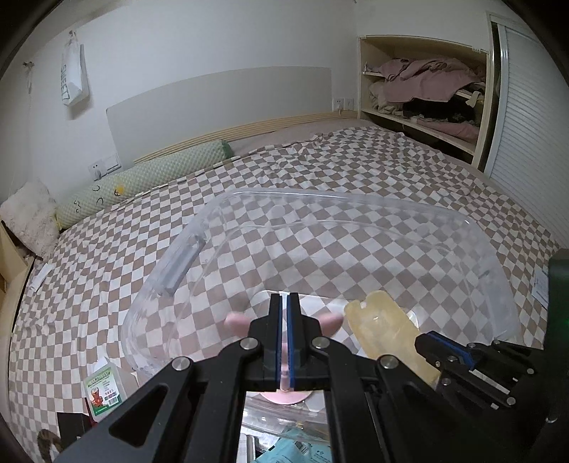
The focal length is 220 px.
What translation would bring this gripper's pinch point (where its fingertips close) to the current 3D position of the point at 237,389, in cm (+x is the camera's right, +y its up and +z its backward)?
(-1.4, -1.1, 7.4)

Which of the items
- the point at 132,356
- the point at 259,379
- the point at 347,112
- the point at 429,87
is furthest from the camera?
the point at 347,112

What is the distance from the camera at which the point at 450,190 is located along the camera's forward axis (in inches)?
23.53

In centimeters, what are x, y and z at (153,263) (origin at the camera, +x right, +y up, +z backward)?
(-32.3, -4.7, -47.6)

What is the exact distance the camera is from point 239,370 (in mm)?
65

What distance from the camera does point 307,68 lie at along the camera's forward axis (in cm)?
86.6

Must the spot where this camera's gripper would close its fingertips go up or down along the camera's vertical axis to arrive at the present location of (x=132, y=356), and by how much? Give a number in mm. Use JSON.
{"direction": "down", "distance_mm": 59}

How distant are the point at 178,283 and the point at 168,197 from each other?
0.61 m

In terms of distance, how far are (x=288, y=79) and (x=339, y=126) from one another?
1.230ft

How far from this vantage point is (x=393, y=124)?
1.03 metres

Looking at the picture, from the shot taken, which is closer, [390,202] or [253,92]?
[390,202]

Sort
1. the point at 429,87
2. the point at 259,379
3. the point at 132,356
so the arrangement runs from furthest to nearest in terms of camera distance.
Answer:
the point at 429,87 → the point at 132,356 → the point at 259,379

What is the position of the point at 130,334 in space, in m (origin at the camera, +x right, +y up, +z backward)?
(-0.133, -0.080, -0.146)

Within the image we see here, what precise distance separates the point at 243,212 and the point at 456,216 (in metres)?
0.30

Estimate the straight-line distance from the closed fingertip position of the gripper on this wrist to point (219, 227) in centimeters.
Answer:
18.1

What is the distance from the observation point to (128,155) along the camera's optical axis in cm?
74.6

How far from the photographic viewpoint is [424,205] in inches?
9.64

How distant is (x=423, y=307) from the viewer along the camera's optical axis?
1.117 feet

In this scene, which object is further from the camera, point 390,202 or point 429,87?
point 429,87

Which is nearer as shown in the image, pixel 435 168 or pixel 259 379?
pixel 259 379

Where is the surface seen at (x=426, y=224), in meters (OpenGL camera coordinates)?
(0.195, 0.027, -0.248)

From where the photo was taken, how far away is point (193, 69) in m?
0.66

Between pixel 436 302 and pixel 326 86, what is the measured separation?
1186 mm

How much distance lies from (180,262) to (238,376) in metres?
0.19

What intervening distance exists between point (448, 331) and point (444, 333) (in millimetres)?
11

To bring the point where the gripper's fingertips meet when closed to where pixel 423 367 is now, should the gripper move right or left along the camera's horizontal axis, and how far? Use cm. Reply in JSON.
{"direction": "right", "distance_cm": 11.7}

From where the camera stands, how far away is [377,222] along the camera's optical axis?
0.27 m
